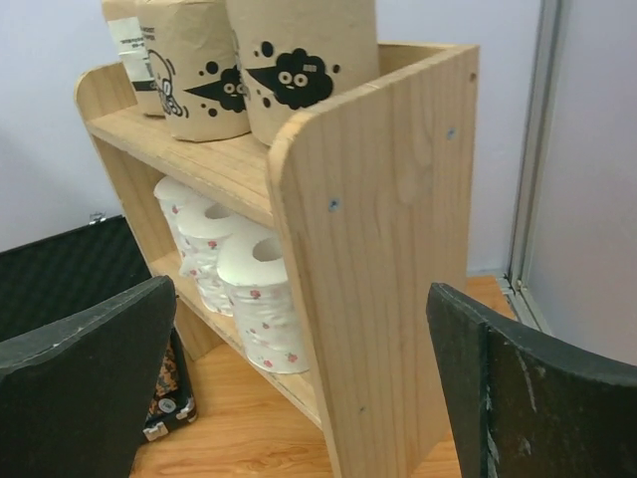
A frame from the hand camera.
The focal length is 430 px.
Operator: Depth reading at the surface at [274, 459]? No need to be exact. Say it as you would aloud.
Robot: twenty-three inches
Operator: Now determine: the surface at [195, 460] or the surface at [300, 260], which is farther from the camera?
Robot: the surface at [195, 460]
Operator: The surface at [513, 49] — depth? No need to be exact. Say it as you would aloud.
Robot: twenty-four inches
Operator: Depth reading at the surface at [440, 69]? No need to be exact. Say it as you would aloud.
Robot: eleven inches
